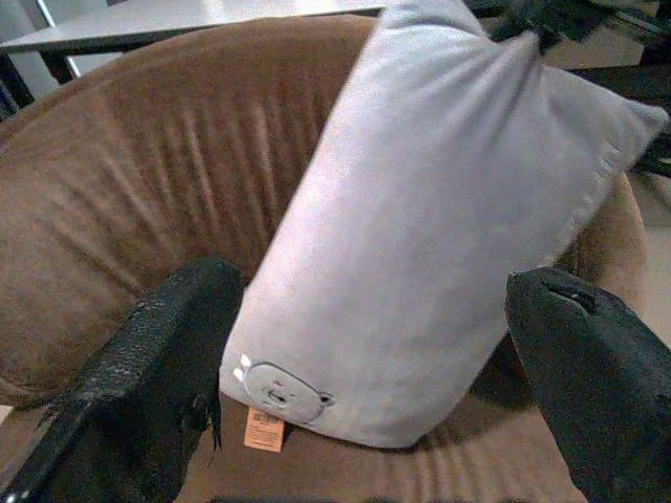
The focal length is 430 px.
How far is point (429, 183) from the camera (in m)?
0.34
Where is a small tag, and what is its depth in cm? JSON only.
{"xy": [263, 429], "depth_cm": 47.9}
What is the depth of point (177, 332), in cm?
6.8
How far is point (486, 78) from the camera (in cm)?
31.7
